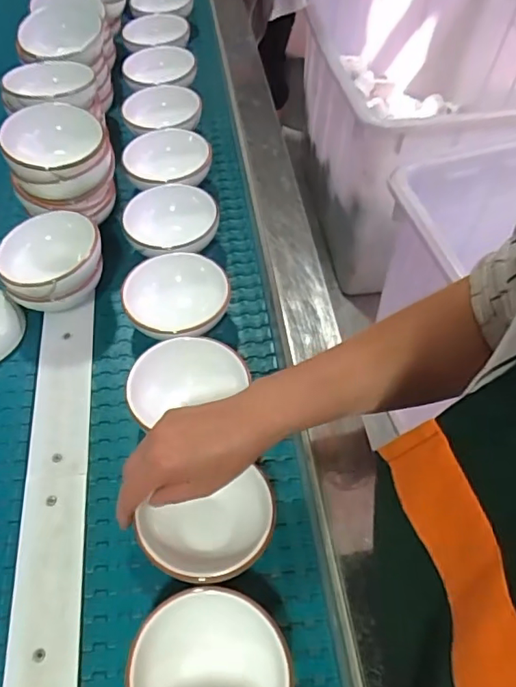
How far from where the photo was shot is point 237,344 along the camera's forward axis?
0.572 meters

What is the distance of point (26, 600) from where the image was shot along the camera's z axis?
1.318ft

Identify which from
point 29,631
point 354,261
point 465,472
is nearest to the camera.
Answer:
point 465,472

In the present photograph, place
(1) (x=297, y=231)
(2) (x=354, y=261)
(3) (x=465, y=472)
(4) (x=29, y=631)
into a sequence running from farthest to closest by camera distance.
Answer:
(2) (x=354, y=261), (1) (x=297, y=231), (4) (x=29, y=631), (3) (x=465, y=472)

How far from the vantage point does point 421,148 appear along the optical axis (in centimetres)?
122.6

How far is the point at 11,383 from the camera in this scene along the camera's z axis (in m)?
0.530

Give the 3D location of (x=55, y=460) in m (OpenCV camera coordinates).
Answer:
(-0.189, 0.109, 0.479)

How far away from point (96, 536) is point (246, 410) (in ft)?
0.583

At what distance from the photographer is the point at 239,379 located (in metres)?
0.515

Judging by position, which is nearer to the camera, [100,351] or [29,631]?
[29,631]

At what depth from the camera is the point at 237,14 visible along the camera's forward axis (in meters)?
1.285

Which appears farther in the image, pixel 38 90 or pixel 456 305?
pixel 38 90

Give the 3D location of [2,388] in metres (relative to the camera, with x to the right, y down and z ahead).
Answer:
(-0.263, 0.047, 0.526)

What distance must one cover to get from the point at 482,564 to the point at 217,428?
0.211m

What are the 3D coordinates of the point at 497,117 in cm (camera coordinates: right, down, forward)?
(47.2, -44.9, 118.6)

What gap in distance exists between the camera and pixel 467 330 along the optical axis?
1.306ft

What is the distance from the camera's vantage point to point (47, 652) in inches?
15.09

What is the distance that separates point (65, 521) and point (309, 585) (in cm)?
21.1

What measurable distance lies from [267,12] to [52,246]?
1.088 m

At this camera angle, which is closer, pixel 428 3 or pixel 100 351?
pixel 100 351

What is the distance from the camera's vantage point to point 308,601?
420 millimetres

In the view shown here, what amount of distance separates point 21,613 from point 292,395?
27.2 centimetres

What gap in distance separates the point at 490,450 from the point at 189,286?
15.51 inches
